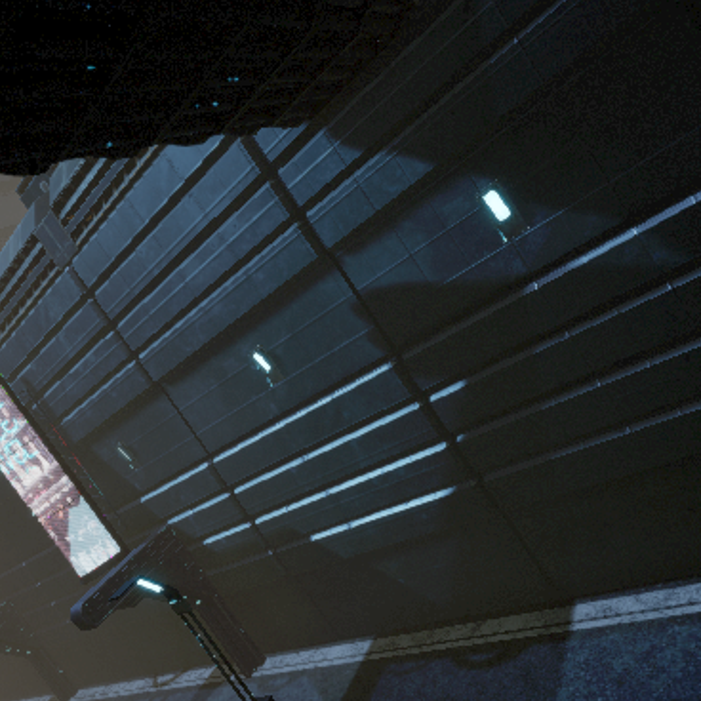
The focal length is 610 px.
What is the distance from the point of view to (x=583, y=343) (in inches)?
411

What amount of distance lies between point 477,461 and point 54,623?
19.7 m

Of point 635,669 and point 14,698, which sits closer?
point 635,669

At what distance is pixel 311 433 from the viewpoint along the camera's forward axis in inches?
521

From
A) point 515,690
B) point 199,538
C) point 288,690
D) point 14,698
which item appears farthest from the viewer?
point 14,698

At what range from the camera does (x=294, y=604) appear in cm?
1584

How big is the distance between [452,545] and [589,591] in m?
2.63

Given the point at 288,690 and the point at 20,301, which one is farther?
the point at 20,301

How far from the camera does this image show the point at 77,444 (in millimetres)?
16966

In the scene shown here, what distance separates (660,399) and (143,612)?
53.5 feet

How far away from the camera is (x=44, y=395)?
1674 cm

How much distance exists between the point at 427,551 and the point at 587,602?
314 cm

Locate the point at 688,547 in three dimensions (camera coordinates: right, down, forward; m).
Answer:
(5.67, 3.44, 11.19)

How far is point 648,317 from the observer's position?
9.95 meters

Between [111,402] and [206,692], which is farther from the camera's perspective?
[206,692]

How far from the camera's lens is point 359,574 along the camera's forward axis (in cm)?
1449

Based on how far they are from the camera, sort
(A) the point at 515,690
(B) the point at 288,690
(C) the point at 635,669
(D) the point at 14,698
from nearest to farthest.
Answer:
(C) the point at 635,669 < (A) the point at 515,690 < (B) the point at 288,690 < (D) the point at 14,698

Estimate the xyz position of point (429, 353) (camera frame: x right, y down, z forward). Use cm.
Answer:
(136, 10, 1150)

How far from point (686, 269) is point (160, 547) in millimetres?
13426

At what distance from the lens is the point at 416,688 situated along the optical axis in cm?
1234

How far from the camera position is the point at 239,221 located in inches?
475

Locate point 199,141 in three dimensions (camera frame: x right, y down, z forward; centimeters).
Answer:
(-198, -264, 784)

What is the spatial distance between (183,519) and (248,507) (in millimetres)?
2484
